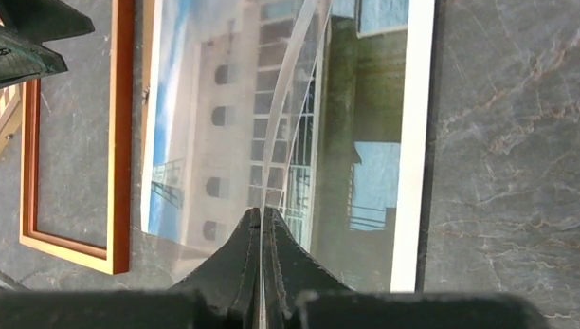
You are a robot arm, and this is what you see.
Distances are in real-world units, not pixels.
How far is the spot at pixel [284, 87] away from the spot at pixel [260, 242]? 20.5 centimetres
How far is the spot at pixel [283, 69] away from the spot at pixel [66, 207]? 43.0 centimetres
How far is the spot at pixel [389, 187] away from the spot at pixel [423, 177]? 2.1 centimetres
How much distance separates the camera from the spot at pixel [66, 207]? 56.4 centimetres
